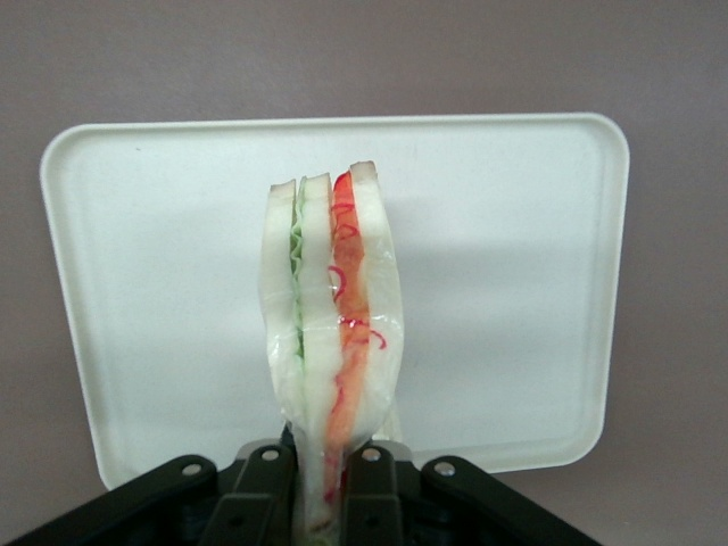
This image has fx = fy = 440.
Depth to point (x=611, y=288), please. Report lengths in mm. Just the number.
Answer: 333
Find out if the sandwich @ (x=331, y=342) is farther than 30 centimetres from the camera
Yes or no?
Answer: no
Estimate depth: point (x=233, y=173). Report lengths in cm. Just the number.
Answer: 28.7
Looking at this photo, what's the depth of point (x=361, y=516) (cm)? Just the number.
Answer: 8.7
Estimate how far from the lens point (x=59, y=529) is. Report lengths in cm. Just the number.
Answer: 9.0
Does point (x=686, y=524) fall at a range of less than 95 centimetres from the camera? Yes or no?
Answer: yes
